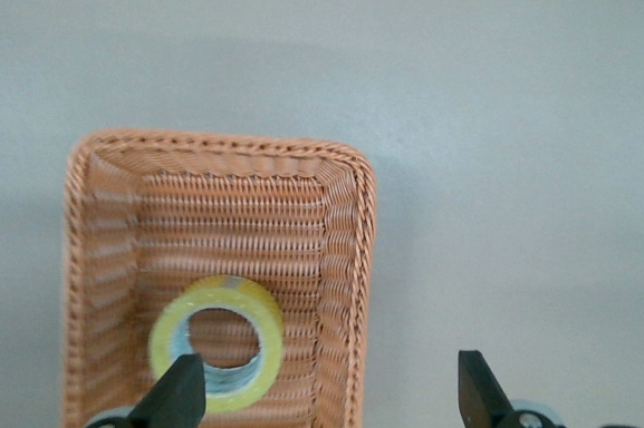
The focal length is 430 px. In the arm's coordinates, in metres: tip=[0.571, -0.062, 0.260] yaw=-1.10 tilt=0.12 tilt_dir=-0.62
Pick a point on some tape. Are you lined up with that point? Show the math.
Tape: at (234, 389)
Spot straight below the gripper: (317, 249)
Error right in the picture ≈ -0.074 m
Error up in the picture ≈ -0.114 m
Picture right, in the arm's axes = (cos(yaw), sin(yaw)) = (cos(-1.10), sin(-1.10)) = (0.454, -0.891)
Picture up, in the arm's axes = (-sin(yaw), cos(yaw)) = (0.891, 0.454)
Move = error right × picture right + error up × picture up = -0.074 × (0.454, -0.891) + (-0.114) × (0.891, 0.454) = (-0.135, 0.014) m
Target = tip + move = (0.571, -0.062) + (-0.135, 0.014) = (0.436, -0.048) m
Length of the move = √((-0.135)² + 0.014²) = 0.136 m
Lined up (within 0.02 m)? 0.136 ≥ 0.02, so no
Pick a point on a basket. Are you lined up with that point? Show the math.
Basket: at (170, 208)
Spot straight below the gripper: (317, 249)
Error right in the picture ≈ -0.134 m
Error up in the picture ≈ 0.041 m
Picture right, in the arm's axes = (cos(yaw), sin(yaw)) = (cos(-1.10), sin(-1.10)) = (0.454, -0.891)
Picture up, in the arm's axes = (-sin(yaw), cos(yaw)) = (0.891, 0.454)
Move = error right × picture right + error up × picture up = -0.134 × (0.454, -0.891) + 0.041 × (0.891, 0.454) = (-0.024, 0.138) m
Target = tip + move = (0.571, -0.062) + (-0.024, 0.138) = (0.547, 0.076) m
Length of the move = √((-0.024)² + 0.138²) = 0.140 m
Lined up (within 0.02 m)? 0.140 ≥ 0.02, so no
